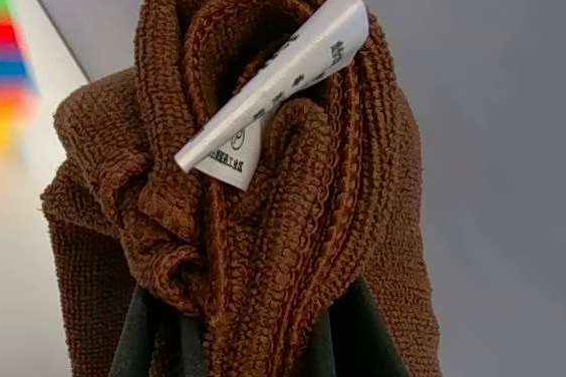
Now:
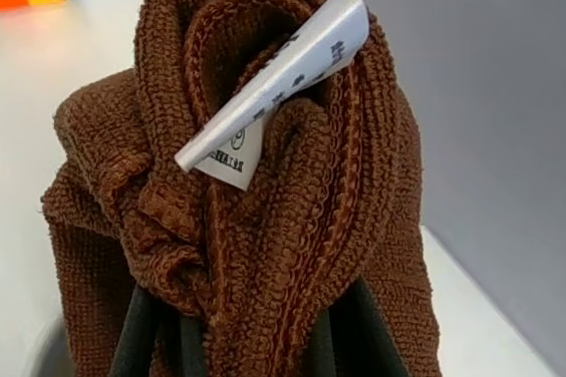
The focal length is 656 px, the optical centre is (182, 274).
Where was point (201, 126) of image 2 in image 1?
on the gripper
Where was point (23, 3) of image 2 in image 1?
out of view
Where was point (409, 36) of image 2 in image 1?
hidden
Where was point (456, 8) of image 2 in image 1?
hidden
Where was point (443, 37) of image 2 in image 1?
hidden
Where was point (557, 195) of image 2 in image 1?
out of view
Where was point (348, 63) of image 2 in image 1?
on the gripper
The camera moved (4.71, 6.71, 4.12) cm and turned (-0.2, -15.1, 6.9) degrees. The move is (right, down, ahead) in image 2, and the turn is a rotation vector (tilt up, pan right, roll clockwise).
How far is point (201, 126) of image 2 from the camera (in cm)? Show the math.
Same point in image 1: it moves with the camera, so can't triangulate
Depth ≈ 10.7 cm
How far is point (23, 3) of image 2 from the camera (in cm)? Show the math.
Same point in image 1: out of view, so can't triangulate
Depth ≈ 29.7 cm
